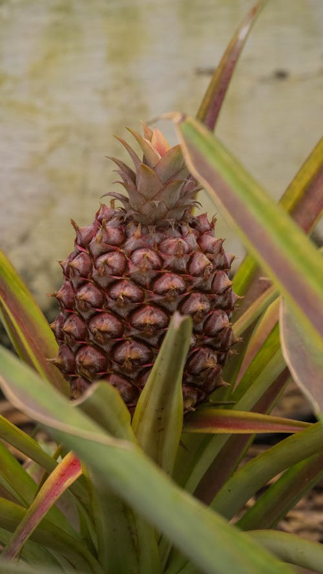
### Could you tell me the width of the pineapple crown @ 155,181? Give it in millimetres.
58 mm

### Could you tell me the width of the pineapple fruit @ 146,282? Give it in millimetres.
115 mm

### Could you tell me the width of the long pointed leaf @ 165,397? Give it in millimetres.
24 mm

### Could you tell me the width of the red-edged leaf @ 239,422? Give it in millimetres.
15 mm

### Depth to the red-edged leaf @ 239,422, please. Give it in millimetres.
580 mm

### If I'm looking through this camera, how far away is the long pointed leaf @ 165,397? Give it in millimetres.
527 mm

